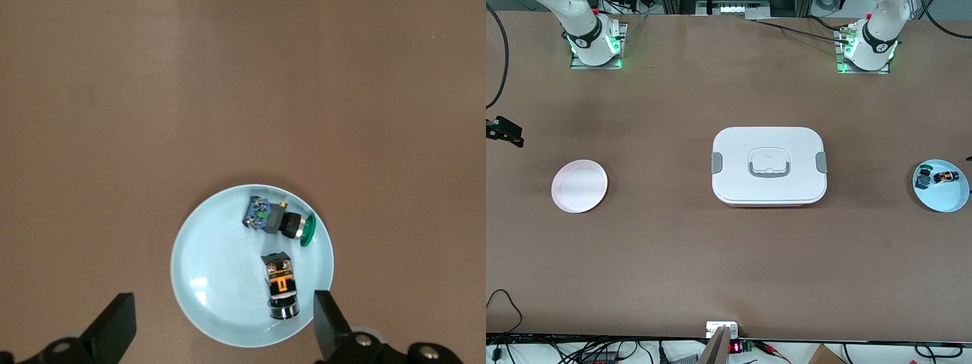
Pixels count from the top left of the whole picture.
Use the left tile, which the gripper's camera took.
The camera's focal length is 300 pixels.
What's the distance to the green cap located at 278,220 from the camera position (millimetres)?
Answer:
I'd say 329 millimetres.
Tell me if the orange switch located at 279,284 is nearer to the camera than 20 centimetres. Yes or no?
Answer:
no
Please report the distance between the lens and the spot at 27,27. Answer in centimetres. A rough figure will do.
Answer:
Maybe 33 centimetres.
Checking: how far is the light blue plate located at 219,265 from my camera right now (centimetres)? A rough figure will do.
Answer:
Close to 35 centimetres.
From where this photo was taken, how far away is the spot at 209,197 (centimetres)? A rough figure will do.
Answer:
The depth is 35 centimetres.
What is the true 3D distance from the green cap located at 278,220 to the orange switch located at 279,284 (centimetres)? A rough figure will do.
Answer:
Looks like 7 centimetres.
